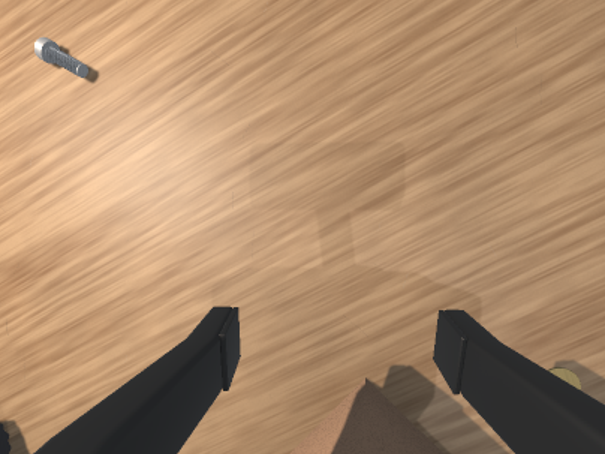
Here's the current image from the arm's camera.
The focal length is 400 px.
approach-axis distance from the fingertips to the bolt near (59,57) (inches):
4.8
approach-axis distance from the fingertips to the spot at (223,210) (inches):
3.6
approach-axis distance from the fingertips to the spot at (360,2) (inches):
4.4
approach-axis distance from the fingertips to the spot at (157,246) (inches):
3.6
left or right from the jaws to the bolt near (59,57):
left
